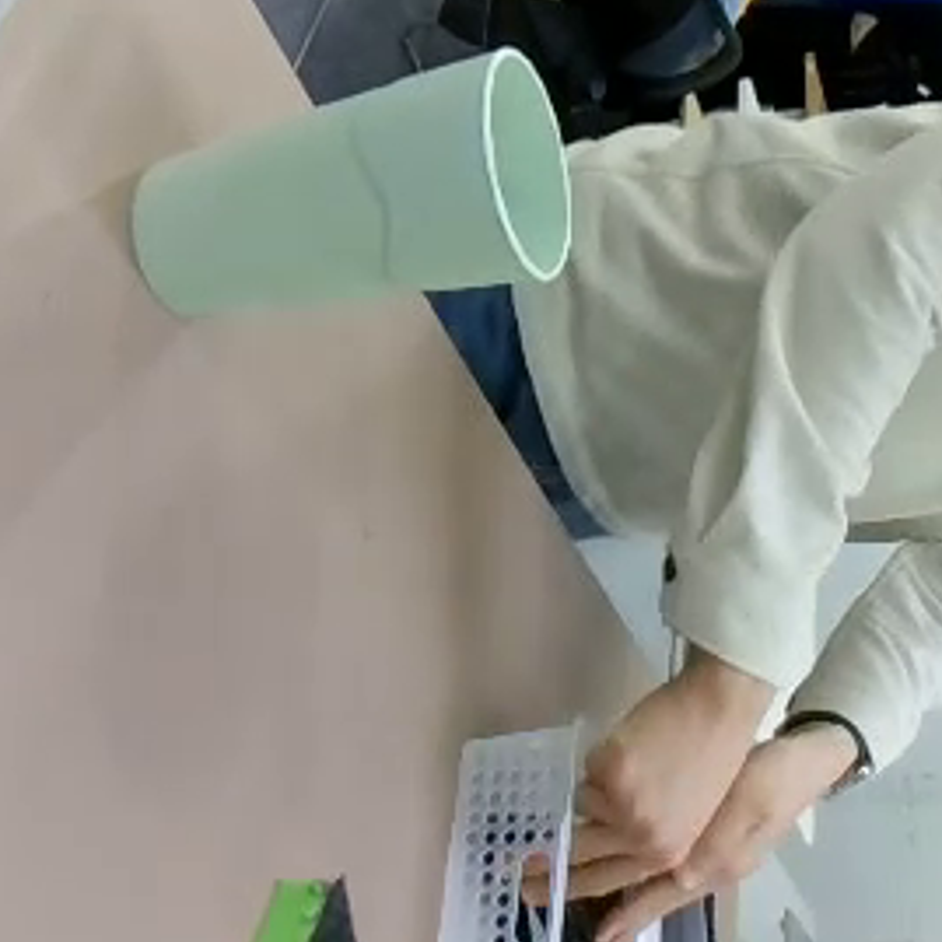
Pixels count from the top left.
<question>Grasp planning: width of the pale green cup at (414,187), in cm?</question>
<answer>roughly 7.2cm</answer>
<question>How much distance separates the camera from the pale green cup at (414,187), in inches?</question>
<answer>roughly 16.8in</answer>
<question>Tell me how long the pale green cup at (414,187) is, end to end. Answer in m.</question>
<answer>roughly 0.173m</answer>
